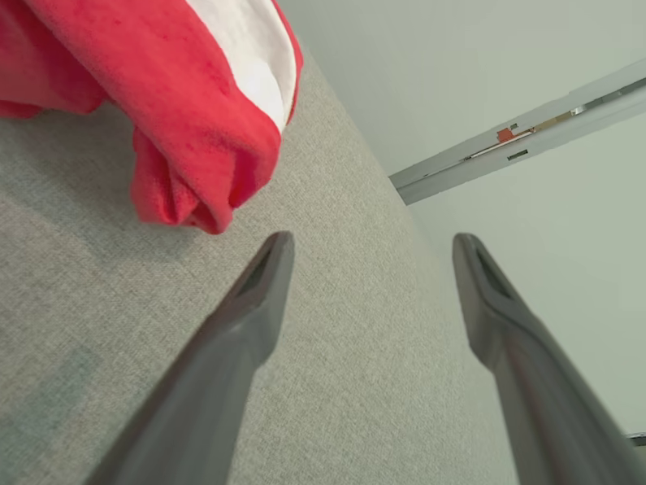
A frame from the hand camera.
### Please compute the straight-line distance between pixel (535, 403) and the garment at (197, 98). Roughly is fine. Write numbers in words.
twelve centimetres

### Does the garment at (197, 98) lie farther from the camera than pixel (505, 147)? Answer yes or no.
no

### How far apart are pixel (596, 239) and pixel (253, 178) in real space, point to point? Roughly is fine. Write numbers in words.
eighty centimetres

